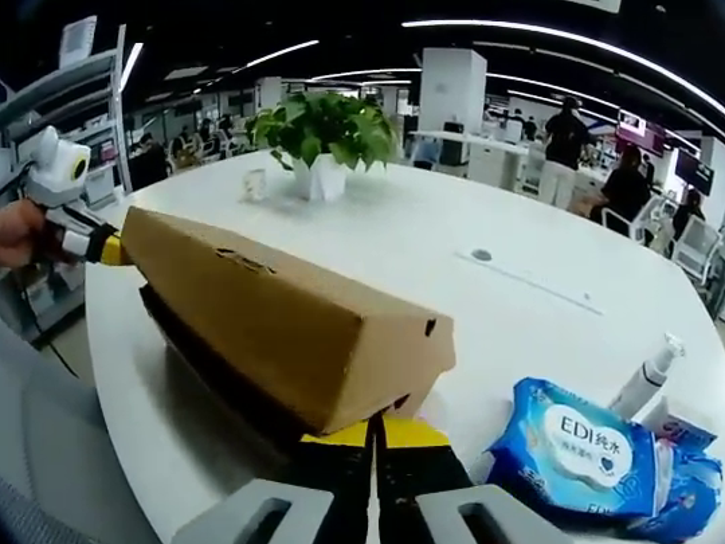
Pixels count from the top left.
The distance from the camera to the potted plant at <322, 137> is 24 inches.
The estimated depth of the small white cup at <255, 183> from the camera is 29 inches.
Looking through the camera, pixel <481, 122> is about 187 inches away.
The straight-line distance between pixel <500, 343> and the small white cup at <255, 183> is 28 inches.
